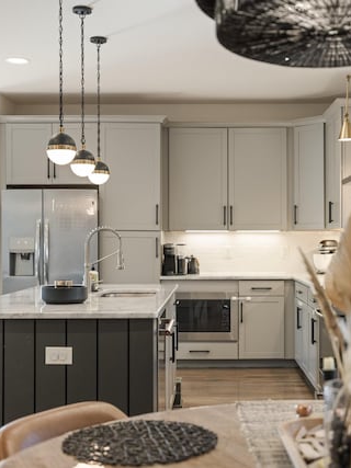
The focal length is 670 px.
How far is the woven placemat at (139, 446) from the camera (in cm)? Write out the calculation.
Opposite edges: (62, 442), (217, 442)
Actual span ≈ 34.4 cm
Apparent span = 217 - 62 = 155 px
Distance = focal length * actual span / apparent span = 670 * 34.4 / 155 = 148.7 cm
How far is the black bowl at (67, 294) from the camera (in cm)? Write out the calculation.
Opposite edges: (41, 294), (87, 294)
Actual span ≈ 24.2 cm
Apparent span = 87 - 41 = 46 px
Distance = focal length * actual span / apparent span = 670 * 24.2 / 46 = 352.5 cm
